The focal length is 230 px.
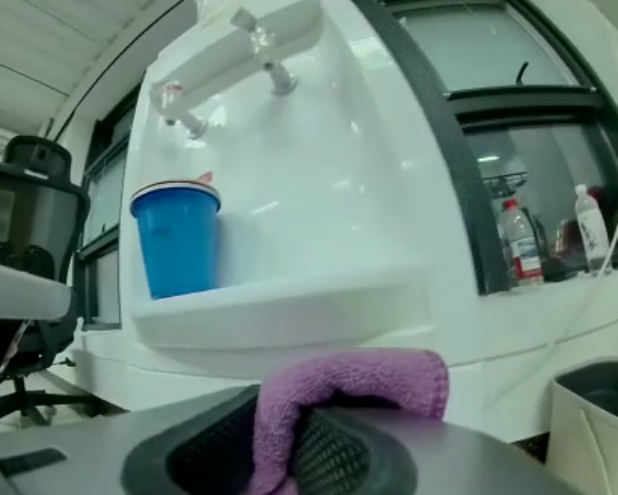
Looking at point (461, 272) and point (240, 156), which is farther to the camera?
point (240, 156)

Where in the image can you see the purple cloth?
(326,397)

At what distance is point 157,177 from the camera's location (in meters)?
0.228

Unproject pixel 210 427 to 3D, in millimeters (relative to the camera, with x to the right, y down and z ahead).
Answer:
(-32, 60, 57)

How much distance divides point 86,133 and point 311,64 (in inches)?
112.43

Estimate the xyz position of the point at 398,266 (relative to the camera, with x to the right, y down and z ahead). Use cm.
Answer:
(4.4, 0.9, 11.0)

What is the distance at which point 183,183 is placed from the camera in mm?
138

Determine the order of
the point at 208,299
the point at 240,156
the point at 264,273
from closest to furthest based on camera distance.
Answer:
the point at 208,299 → the point at 264,273 → the point at 240,156

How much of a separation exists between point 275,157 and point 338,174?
59mm

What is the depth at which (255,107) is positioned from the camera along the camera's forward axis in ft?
0.689

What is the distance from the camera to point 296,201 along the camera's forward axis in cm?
17.3

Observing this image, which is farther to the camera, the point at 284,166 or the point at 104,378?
the point at 104,378

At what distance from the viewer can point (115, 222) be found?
4.189ft

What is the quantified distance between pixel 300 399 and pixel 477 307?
0.099 meters

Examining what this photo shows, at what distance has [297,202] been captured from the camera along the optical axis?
0.172 metres

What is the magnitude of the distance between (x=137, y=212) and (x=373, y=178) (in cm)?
16.6

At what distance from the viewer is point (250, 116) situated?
209 mm

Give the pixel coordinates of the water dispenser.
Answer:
[309,195]

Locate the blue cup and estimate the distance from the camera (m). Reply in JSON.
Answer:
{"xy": [177, 239], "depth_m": 0.137}

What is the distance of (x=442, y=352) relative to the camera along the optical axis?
4.00 inches
